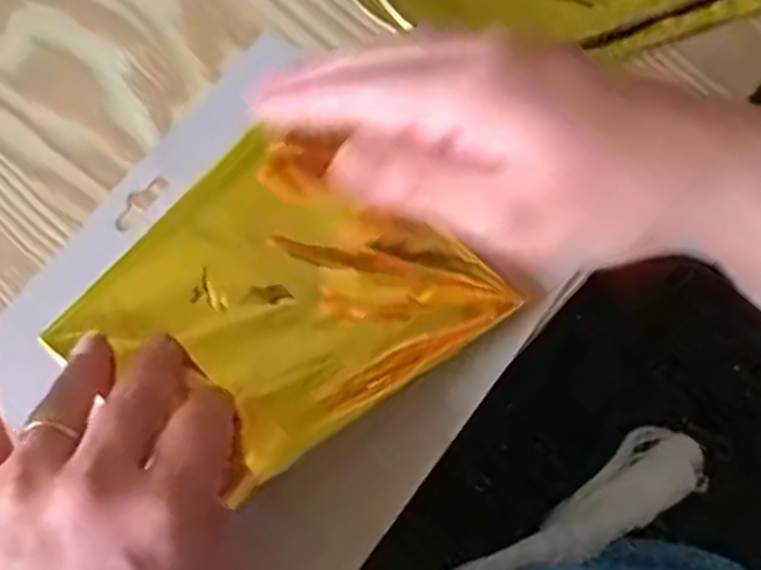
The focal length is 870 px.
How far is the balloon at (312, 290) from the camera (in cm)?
32.6
